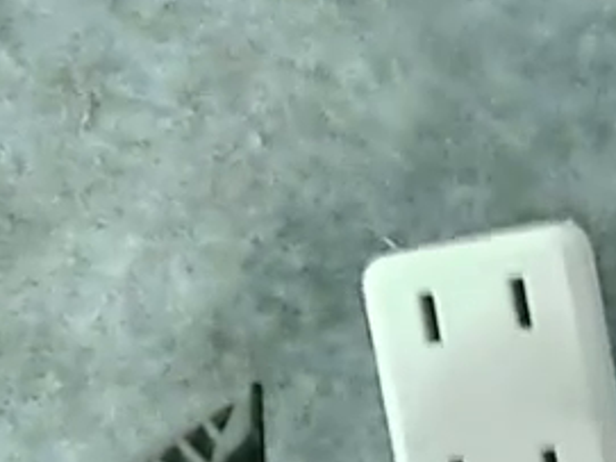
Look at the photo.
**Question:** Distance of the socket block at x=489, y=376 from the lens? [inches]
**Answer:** Around 5.2 in.

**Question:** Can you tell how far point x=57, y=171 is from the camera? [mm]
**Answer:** About 159 mm.

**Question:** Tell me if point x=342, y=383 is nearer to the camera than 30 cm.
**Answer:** yes

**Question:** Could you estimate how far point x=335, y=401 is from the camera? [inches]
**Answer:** I'd estimate 5.6 in.

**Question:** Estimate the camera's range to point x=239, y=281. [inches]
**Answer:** About 5.9 in from the camera.

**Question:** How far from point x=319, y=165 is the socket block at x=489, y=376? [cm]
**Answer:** The distance is about 3.9 cm.

